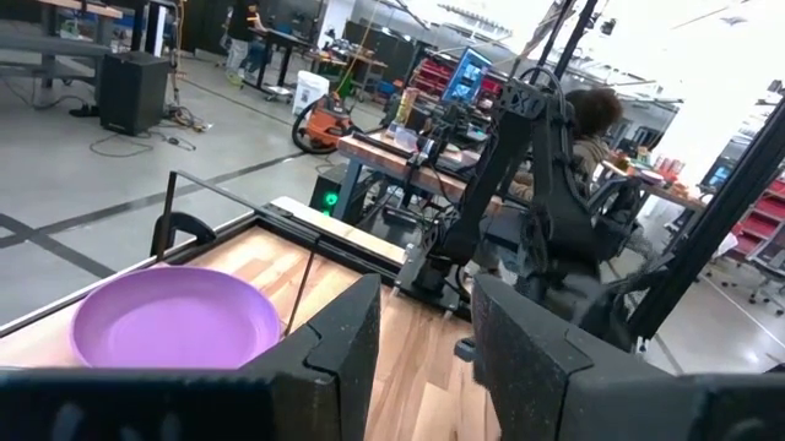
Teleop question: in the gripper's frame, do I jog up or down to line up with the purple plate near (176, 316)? down
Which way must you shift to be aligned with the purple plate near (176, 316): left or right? left
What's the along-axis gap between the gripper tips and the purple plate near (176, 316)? 296 millimeters
